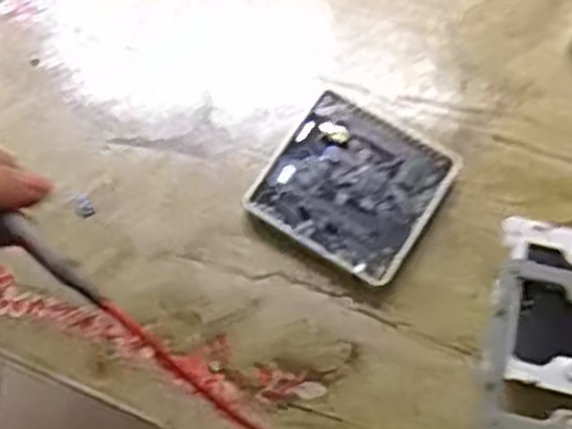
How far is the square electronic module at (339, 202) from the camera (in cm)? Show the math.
Opposite edges: (280, 147), (424, 233)
True size ≈ 9.1 cm
Size in pixels = √((424 − 280)² + (233 − 147)²) = 168 px
Focal length ≈ 830 px
Depth = focal length × true size / size in pixels = 830 × 9.1 / 168 = 45.0 cm
